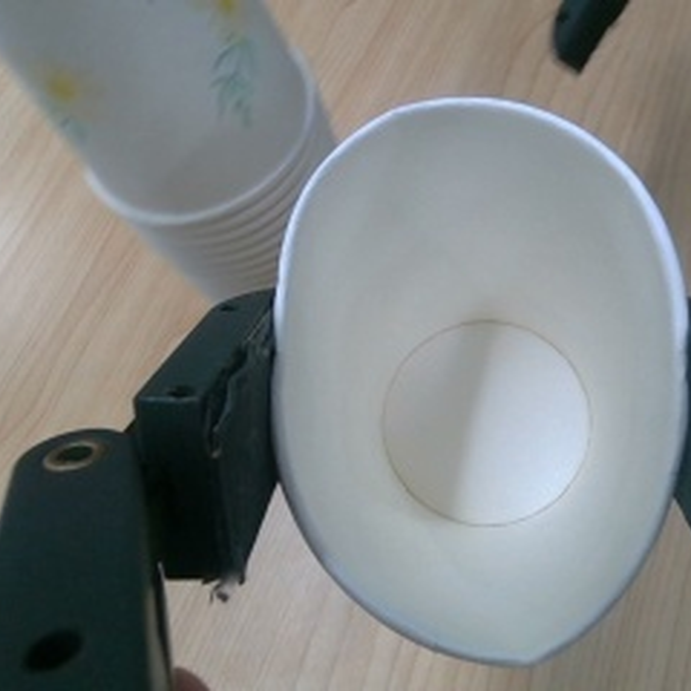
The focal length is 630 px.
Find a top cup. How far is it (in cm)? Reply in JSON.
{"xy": [159, 79], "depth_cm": 13.8}
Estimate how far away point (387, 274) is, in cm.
12.6
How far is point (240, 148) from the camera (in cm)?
16.2
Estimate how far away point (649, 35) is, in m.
0.299
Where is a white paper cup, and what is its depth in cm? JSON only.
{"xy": [479, 309], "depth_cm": 14.6}
